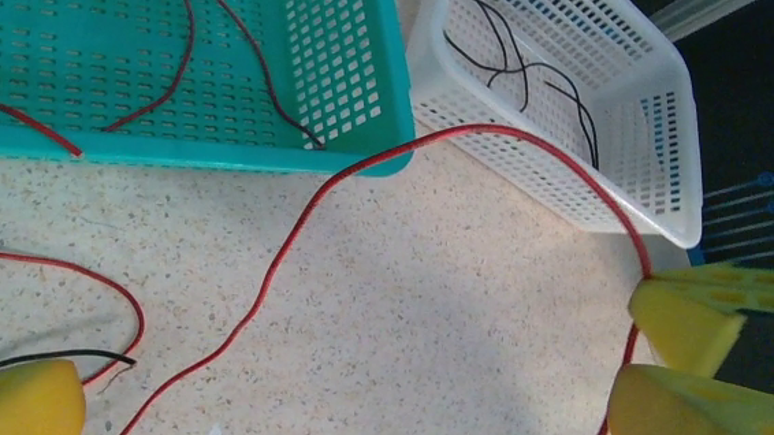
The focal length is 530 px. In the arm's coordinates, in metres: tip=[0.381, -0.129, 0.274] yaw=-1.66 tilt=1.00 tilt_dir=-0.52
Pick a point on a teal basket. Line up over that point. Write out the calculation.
Teal basket: pixel (73, 43)
Where the gripper would land: (95, 408)
Error right in the picture ≈ -0.054 m
Error up in the picture ≈ 0.222 m
Picture right, in the arm's axes = (cos(yaw), sin(yaw)) = (cos(-1.66), sin(-1.66)) = (-0.089, -0.996)
Picture up, in the arm's axes = (-sin(yaw), cos(yaw)) = (0.996, -0.089)
Move = error right × picture right + error up × picture up = -0.054 × (-0.089, -0.996) + 0.222 × (0.996, -0.089) = (0.226, 0.034) m
New position = tip + move = (0.381, -0.129) + (0.226, 0.034) = (0.607, -0.095) m
Distance to move = √(0.226² + 0.034²) = 0.229 m
Already lined up (within 0.02 m)? 0.229 ≥ 0.02, so no
